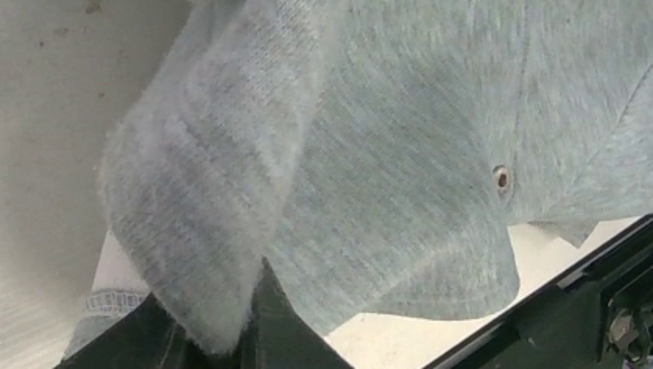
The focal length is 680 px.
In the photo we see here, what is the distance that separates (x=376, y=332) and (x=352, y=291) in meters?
0.138

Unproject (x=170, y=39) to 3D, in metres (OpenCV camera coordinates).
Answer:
(-0.055, -0.051, 0.233)

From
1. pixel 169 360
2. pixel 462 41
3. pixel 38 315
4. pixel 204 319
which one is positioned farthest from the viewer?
pixel 462 41

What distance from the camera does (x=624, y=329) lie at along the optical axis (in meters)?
0.563

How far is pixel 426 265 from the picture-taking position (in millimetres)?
252

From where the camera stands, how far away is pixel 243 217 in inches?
4.37

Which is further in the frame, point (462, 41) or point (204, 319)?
point (462, 41)

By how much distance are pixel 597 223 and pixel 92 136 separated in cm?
33.9

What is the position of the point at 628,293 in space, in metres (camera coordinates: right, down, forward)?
(0.231, 0.084, 0.546)

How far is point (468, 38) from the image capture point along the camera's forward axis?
0.925 feet

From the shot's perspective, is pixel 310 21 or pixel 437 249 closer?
pixel 310 21

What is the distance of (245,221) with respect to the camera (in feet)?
0.365

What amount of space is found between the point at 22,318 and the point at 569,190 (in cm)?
27.9

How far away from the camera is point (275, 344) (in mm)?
92

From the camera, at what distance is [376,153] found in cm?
24.9

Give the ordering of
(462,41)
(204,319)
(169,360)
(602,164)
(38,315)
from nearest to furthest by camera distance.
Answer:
(169,360)
(204,319)
(38,315)
(462,41)
(602,164)

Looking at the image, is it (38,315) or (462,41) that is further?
(462,41)

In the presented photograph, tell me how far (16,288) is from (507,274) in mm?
186

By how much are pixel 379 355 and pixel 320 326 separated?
0.492 feet

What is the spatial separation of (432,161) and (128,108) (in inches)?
4.45

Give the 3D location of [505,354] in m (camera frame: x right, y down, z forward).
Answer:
(0.118, 0.113, 0.463)

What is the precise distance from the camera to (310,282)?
0.760 feet

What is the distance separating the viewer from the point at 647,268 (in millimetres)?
554
